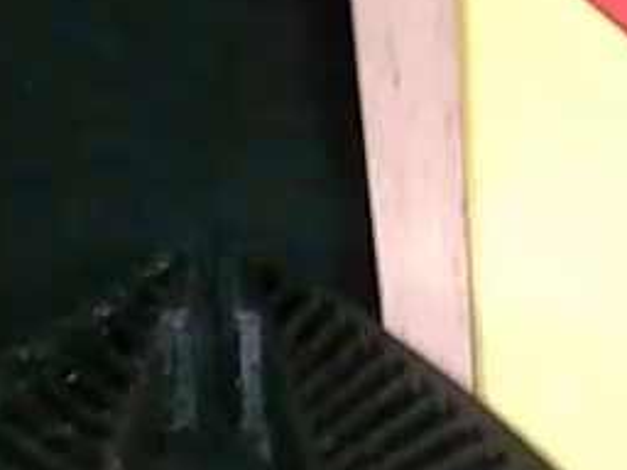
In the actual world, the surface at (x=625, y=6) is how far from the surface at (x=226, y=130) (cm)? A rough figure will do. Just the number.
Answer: 4
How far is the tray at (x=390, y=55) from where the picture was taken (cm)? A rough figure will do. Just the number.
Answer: 11
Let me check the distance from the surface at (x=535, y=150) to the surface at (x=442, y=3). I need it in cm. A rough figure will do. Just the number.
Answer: 2
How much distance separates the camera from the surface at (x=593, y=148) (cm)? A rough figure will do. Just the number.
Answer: 12
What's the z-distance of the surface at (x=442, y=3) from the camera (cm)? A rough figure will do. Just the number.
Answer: 11
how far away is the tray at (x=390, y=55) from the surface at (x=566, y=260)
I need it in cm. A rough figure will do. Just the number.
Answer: 3
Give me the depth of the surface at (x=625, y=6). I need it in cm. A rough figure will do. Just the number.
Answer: 11
